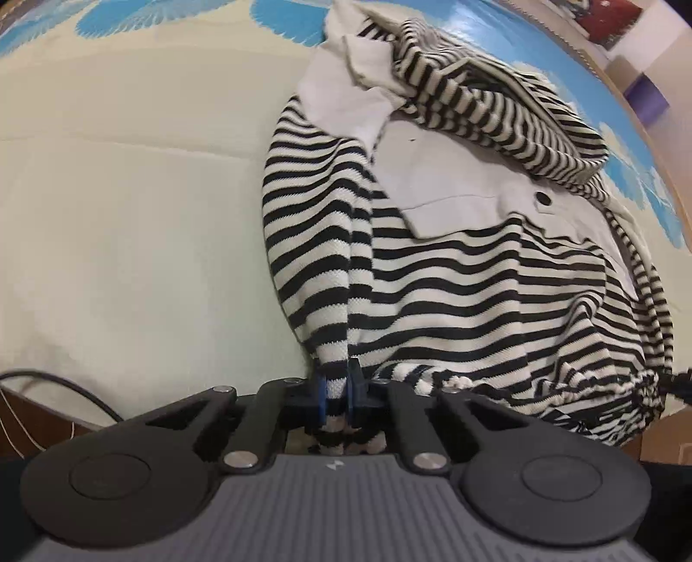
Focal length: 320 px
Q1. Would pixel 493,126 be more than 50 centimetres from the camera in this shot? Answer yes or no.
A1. no

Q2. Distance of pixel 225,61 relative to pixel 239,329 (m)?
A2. I get 0.269 metres.

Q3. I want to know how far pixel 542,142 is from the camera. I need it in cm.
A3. 26.5 centimetres from the camera.

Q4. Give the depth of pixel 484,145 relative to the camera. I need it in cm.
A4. The depth is 27.6 centimetres.

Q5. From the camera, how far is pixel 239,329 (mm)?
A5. Approximately 175 millimetres.

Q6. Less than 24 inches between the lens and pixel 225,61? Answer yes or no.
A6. yes

